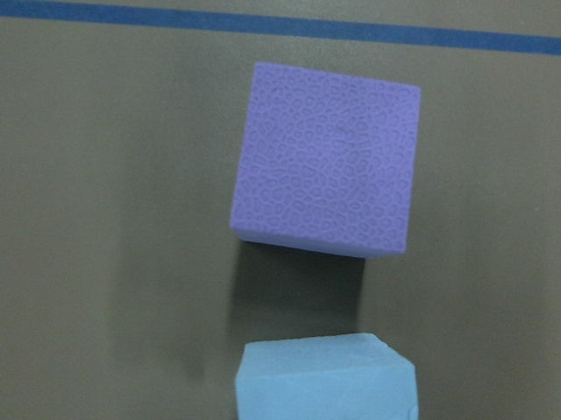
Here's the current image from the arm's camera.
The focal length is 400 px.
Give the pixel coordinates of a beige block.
I don't see the beige block anywhere in the frame.
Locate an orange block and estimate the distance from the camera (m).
I don't see an orange block.
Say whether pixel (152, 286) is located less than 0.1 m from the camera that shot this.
Nope.
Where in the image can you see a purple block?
(329, 179)
